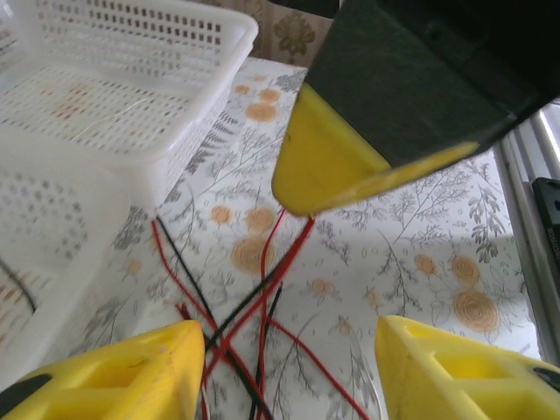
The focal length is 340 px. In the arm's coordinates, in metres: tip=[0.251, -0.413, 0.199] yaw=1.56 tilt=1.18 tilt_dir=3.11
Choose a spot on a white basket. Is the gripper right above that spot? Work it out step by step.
White basket: at (132, 105)
Spot straight below the gripper: below the image
Gap right in the image ~ -0.183 m
Gap up in the image ~ 0.342 m
Image right, in the arm's axes = (cos(yaw), sin(yaw)) = (cos(1.56), sin(1.56)) = (0.011, 1.000)
Image up, in the arm's axes = (-sin(yaw), cos(yaw)) = (-1.000, 0.011)
Move = gap right * image right + gap up * image up = -0.183 * (0.011, 1.000) + 0.342 * (-1.000, 0.011) = (-0.344, -0.179) m
Target = tip + move = (0.251, -0.413) + (-0.344, -0.179) = (-0.093, -0.592) m
Length of the move = sqrt((-0.344)**2 + (-0.179)**2) = 0.388 m
Lined up (within 0.02 m)? 0.388 >= 0.02, so no
